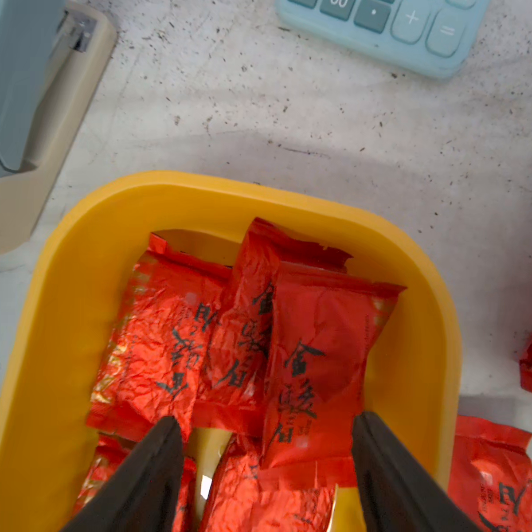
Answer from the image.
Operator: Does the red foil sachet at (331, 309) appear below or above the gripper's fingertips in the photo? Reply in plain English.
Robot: In the photo, the red foil sachet at (331, 309) is above the gripper's fingertips.
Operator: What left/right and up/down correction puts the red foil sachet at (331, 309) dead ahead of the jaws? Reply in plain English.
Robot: To face the red foil sachet at (331, 309) head-on, the hand should translate 26 millimeters to the right and 15 millimeters up.
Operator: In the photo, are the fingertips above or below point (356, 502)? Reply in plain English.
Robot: The fingertips appear above point (356, 502) in the photo.
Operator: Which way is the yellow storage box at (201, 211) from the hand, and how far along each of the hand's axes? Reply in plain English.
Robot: In the tool frame, the yellow storage box is offset from the fingertips by 32 millimeters to the left, 44 millimeters up and 74 millimeters forward.
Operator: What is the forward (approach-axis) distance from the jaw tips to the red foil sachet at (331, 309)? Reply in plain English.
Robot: In the pointing direction, the distance still to close between the jaws and the red foil sachet at (331, 309) is 40 millimeters.
